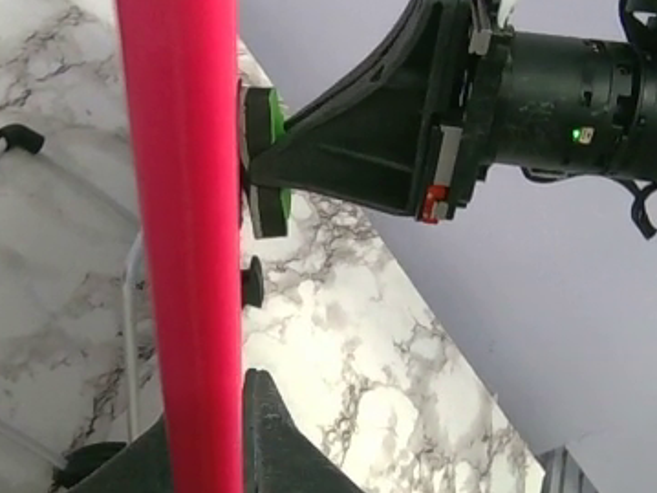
<question>Give an estimate of the distance between the point at (341, 490) and the eraser @ (264, 118). Tell me briefly.</question>
<answer>Roughly 10.5 in.</answer>
<question>Compare the depth of the eraser @ (264, 118) and the point at (321, 76). Which is farther? Tell me briefly.</question>
<answer>The point at (321, 76).</answer>
<question>What is the distance between the camera and the point at (341, 490)? Answer in a sentence.</question>
<answer>It's 3.3 in away.</answer>
<question>Figure out whether the point at (418, 88) or the point at (599, 477) is nearer the camera. Answer in a sentence.</question>
<answer>The point at (418, 88) is closer.</answer>
